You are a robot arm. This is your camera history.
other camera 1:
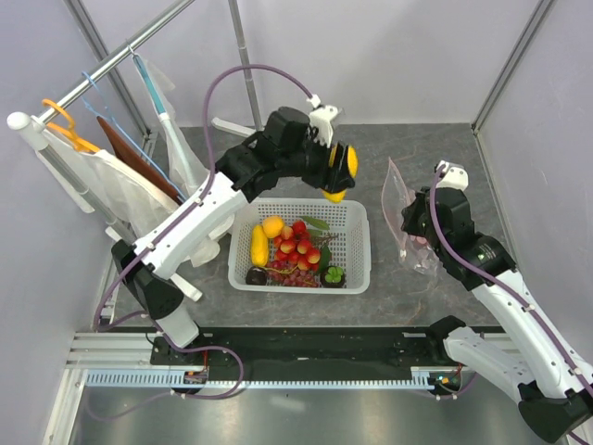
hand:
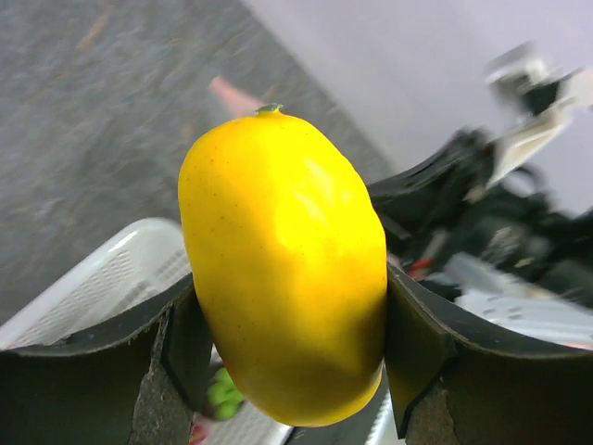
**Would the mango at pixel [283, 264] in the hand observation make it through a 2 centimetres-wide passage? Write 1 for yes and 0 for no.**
0

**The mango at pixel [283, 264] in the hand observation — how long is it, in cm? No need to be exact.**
10 centimetres.

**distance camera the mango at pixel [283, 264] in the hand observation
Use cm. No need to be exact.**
9 centimetres.

